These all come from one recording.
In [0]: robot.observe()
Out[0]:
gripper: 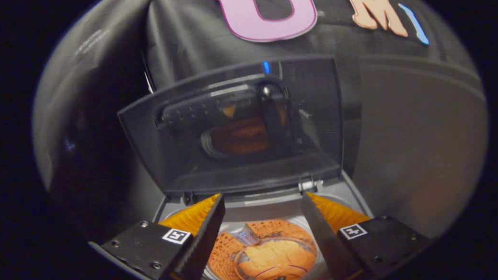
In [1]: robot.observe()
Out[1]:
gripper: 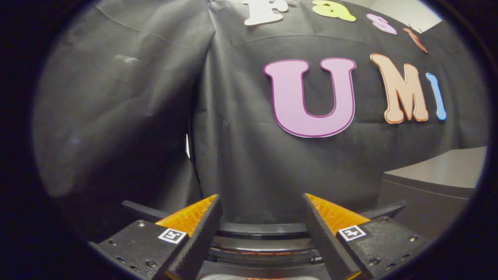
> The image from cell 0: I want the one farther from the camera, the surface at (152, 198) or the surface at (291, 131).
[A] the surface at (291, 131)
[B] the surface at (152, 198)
[B] the surface at (152, 198)
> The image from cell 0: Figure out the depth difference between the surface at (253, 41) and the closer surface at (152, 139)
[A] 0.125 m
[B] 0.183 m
[A] 0.125 m
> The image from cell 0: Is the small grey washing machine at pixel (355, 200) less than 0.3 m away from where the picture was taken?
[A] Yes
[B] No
[A] Yes
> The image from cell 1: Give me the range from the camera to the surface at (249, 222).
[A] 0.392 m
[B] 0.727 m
[A] 0.392 m
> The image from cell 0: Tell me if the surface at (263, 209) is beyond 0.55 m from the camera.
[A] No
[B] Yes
[A] No
